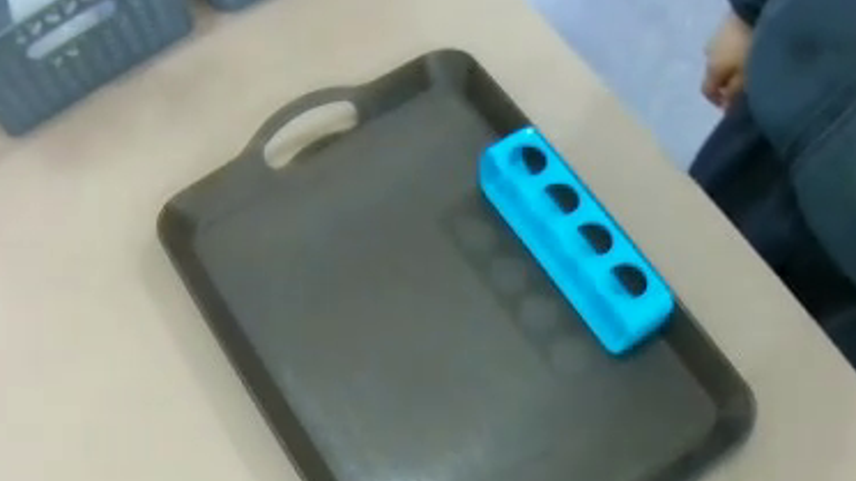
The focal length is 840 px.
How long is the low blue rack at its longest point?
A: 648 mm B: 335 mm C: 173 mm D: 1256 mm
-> C
